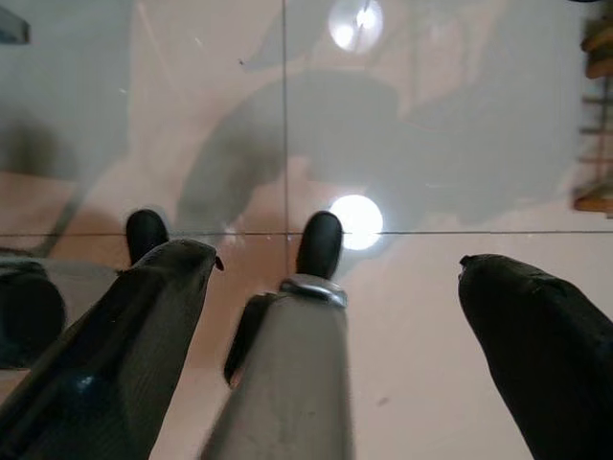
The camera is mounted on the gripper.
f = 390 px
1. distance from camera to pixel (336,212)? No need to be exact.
Around 0.64 m
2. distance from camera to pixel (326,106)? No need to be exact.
Around 0.61 m
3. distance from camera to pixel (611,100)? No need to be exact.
Around 0.59 m
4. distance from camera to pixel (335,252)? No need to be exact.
Around 0.64 m
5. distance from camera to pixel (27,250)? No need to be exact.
Around 0.68 m
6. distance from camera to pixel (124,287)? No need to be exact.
Around 0.07 m
